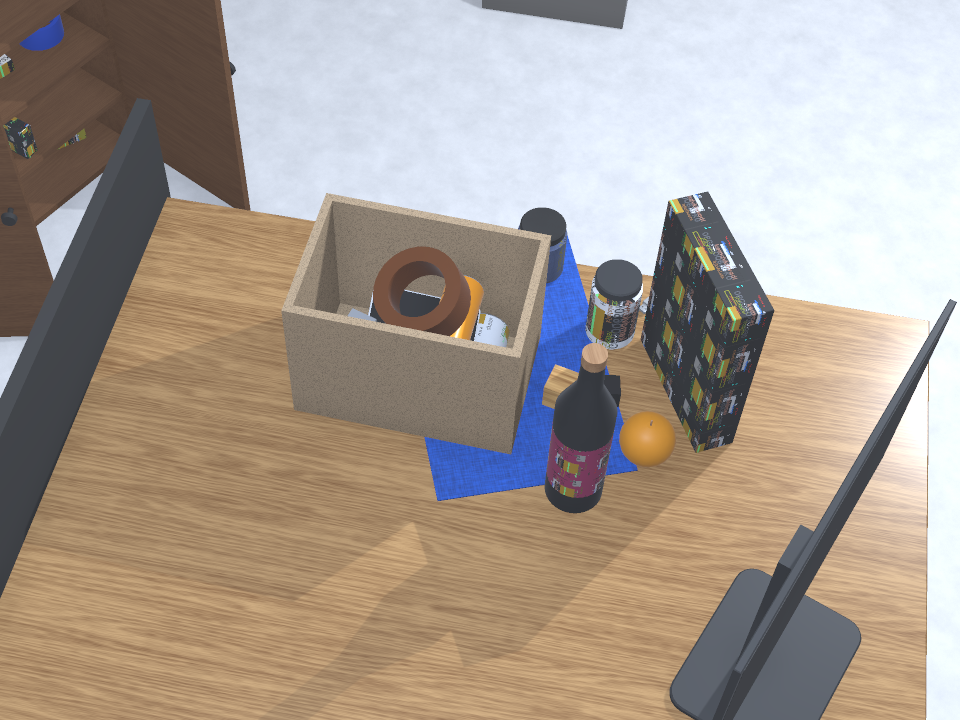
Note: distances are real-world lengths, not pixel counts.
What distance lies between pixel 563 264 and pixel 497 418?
328mm

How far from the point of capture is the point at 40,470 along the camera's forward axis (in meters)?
1.884

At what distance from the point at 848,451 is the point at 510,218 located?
4.163 feet

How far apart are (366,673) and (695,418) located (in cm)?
54.2

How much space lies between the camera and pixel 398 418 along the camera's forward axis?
1954mm

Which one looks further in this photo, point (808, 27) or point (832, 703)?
point (808, 27)

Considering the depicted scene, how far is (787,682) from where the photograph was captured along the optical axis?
1779 millimetres

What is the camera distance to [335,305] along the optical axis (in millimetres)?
2073

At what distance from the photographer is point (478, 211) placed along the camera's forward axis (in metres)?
3.112

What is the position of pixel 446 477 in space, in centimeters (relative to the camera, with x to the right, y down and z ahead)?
(-4.4, 15.4, 194.1)

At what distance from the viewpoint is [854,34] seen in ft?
11.384

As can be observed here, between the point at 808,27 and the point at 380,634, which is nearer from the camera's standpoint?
the point at 380,634

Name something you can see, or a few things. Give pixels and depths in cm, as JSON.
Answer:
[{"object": "box", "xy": [704, 321], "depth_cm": 182.7}]

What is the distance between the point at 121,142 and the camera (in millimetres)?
2017

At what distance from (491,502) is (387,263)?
0.338m

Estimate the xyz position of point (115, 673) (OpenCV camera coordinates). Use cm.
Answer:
(-43.7, 37.5, 176.9)

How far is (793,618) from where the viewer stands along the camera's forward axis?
71.99 inches

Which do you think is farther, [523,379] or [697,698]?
[523,379]
